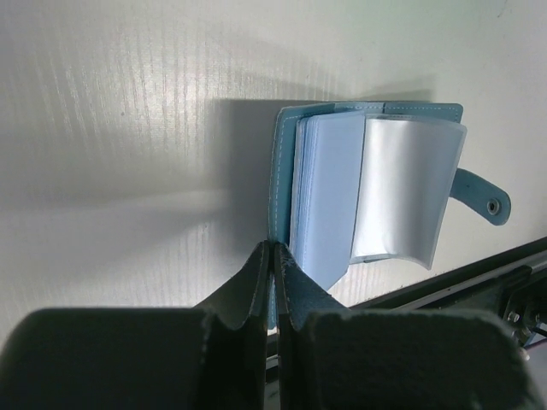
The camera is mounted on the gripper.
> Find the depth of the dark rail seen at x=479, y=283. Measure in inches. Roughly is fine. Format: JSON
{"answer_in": 13}
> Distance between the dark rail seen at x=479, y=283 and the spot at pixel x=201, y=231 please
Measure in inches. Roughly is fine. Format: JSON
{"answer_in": 12}
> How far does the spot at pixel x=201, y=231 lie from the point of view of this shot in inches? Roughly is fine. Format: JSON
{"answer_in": 6}
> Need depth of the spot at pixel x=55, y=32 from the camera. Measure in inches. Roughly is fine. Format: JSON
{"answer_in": 4}
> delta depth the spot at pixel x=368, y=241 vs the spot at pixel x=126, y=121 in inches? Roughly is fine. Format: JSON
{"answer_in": 2}
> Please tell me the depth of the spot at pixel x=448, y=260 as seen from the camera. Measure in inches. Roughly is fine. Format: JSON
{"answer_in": 12}
